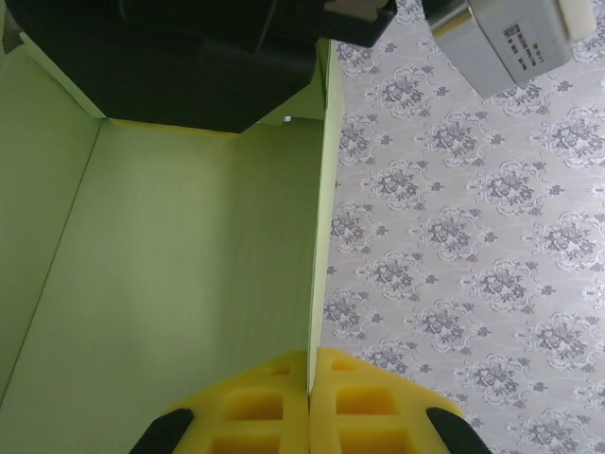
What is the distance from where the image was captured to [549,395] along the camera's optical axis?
434 mm

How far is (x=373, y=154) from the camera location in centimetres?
47.9

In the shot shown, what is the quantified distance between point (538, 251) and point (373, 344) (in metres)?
0.23

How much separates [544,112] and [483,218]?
13.8cm

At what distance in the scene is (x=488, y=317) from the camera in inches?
17.68

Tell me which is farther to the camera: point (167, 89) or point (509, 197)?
point (509, 197)

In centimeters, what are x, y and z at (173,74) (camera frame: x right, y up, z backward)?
(-3.0, 3.5, -8.4)

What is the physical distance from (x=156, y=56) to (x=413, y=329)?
46.5cm

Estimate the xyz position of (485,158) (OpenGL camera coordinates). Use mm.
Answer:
(218, 83, -442)

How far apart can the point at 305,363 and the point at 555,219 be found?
45.0 cm

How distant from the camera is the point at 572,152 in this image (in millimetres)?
416

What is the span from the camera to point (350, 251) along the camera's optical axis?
1.619ft

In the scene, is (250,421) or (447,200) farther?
(447,200)

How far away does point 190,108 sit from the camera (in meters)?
0.10

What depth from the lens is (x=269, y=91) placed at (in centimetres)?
9.2

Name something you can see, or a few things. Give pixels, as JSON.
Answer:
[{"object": "upright card panel", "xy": [190, 264]}]

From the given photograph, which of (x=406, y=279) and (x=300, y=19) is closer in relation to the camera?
(x=300, y=19)

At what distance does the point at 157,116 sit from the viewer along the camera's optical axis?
0.10 metres
